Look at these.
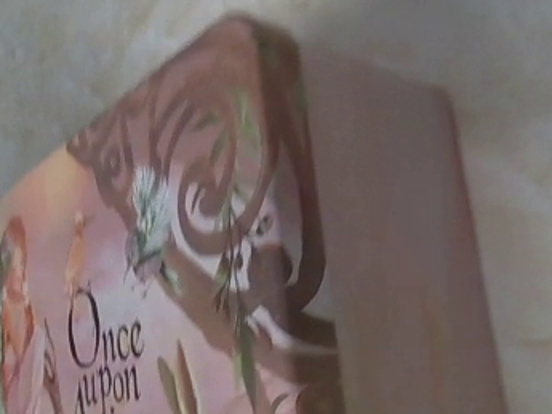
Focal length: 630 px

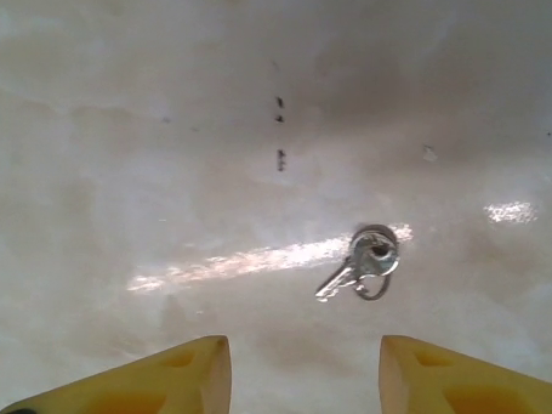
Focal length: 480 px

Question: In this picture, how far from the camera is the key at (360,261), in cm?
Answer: 14.1 cm

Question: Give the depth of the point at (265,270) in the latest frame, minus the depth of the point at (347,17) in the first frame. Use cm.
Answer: -10.5 cm

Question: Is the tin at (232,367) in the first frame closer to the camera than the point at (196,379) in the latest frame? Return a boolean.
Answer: false

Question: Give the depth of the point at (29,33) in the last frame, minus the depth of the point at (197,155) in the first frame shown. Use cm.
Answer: -4.1 cm

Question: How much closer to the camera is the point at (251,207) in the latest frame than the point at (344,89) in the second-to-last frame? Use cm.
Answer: 3.3 cm

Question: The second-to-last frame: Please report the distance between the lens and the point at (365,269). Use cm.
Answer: 15.8 cm

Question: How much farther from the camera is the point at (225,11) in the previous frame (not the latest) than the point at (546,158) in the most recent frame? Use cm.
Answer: 20.0 cm

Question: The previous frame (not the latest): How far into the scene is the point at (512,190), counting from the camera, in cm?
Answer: 19.0 cm

